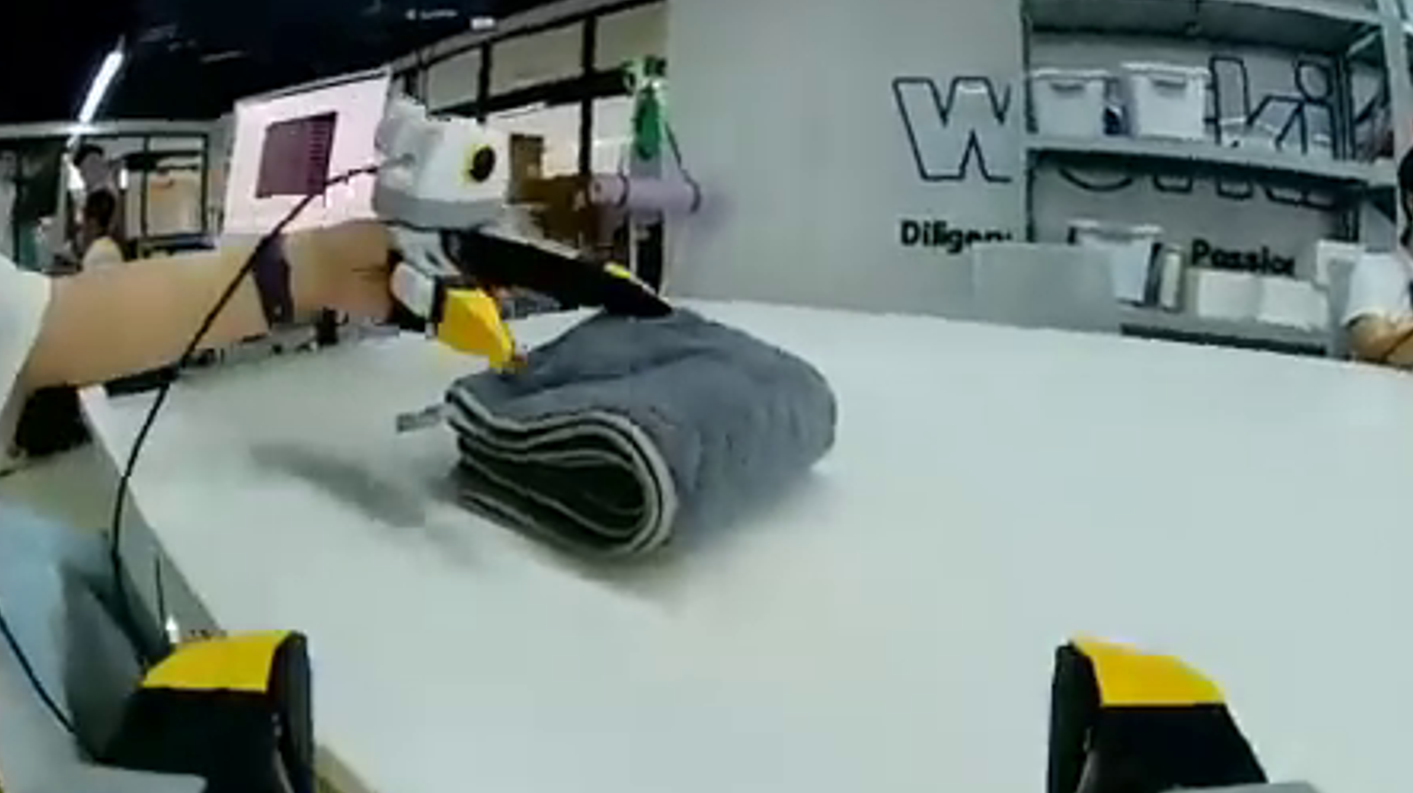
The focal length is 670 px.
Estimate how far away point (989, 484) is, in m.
0.392
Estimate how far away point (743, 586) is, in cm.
27.8
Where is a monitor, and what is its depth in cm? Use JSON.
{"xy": [308, 135], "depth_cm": 82.7}
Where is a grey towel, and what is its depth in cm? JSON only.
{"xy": [634, 433], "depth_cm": 28.8}
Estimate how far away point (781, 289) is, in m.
3.038
